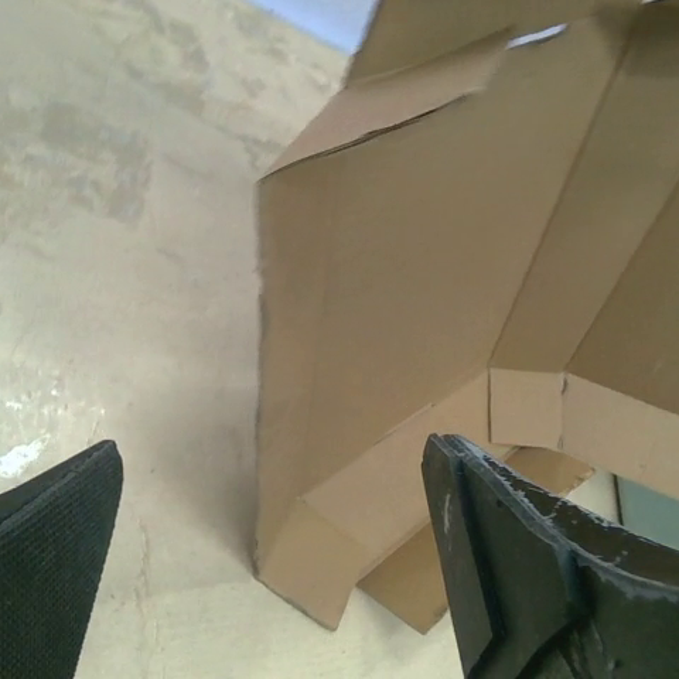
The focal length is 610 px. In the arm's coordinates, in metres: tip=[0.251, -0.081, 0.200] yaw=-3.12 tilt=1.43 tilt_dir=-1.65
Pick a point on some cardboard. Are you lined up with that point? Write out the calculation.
Cardboard: pixel (582, 201)
Spot straight below the gripper: (61, 575)
Error right in the picture ≈ 0.198 m
Error up in the picture ≈ 0.198 m
Picture right, in the arm's axes = (cos(yaw), sin(yaw)) = (cos(-3.12), sin(-3.12)) = (-1.000, -0.022)
Picture up, in the arm's axes = (-sin(yaw), cos(yaw)) = (0.022, -1.000)
Move = error right · picture right + error up · picture up = 0.198 · (-1.000, -0.022) + 0.198 · (0.022, -1.000) = (-0.194, -0.202) m
Goal = tip + move = (0.251, -0.081) + (-0.194, -0.202) = (0.057, -0.283) m
Length of the move = √((-0.194)² + (-0.202)²) = 0.280 m
Lined up (within 0.02 m)? 0.280 ≥ 0.02, so no
